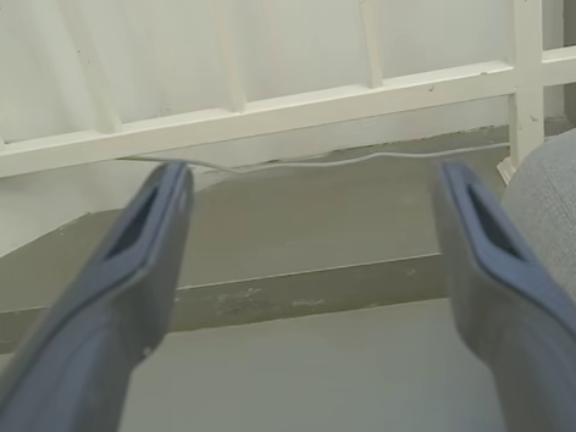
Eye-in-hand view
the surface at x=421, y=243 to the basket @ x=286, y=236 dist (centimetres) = no basket visible
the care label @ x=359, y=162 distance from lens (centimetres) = not in this picture
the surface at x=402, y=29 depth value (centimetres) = 99.0
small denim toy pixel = not found
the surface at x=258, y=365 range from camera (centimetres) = 78.2
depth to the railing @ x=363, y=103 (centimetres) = 80.0
